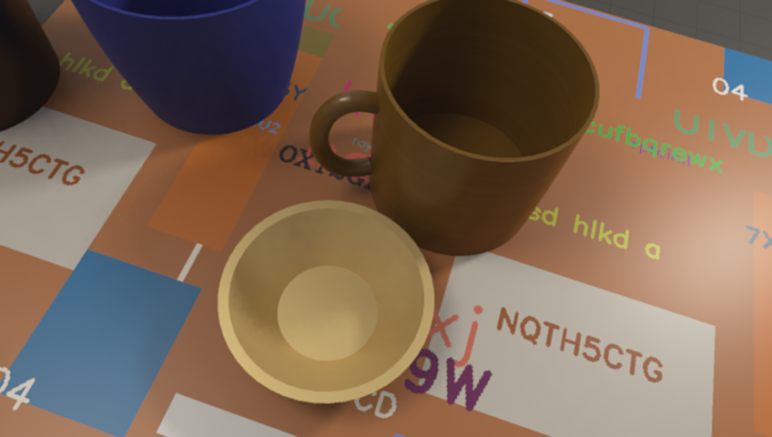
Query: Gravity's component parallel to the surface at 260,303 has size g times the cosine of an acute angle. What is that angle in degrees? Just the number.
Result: 39
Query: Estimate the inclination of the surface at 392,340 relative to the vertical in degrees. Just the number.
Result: 39
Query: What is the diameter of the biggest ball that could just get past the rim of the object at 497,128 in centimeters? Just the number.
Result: 9.6
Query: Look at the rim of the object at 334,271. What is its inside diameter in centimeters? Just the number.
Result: 9.1
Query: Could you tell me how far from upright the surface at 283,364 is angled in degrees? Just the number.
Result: 39
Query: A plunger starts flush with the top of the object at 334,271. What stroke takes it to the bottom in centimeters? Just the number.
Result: 2.5
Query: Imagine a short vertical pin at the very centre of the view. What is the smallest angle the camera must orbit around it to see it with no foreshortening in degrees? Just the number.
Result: 61
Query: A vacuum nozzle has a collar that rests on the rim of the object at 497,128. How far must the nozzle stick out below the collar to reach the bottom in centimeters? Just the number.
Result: 8.8
